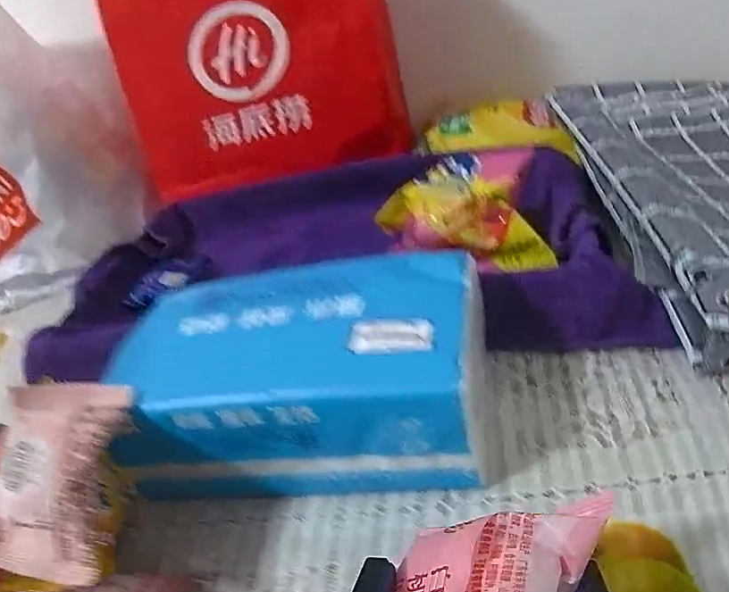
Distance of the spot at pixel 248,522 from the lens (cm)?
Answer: 20.0 centimetres
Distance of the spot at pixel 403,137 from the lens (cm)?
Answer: 44.5 centimetres
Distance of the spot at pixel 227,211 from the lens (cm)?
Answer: 46.3 centimetres
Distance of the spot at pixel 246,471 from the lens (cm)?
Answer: 19.9 centimetres
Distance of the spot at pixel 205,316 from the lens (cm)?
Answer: 22.2 centimetres
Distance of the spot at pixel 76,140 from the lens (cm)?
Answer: 45.1 centimetres
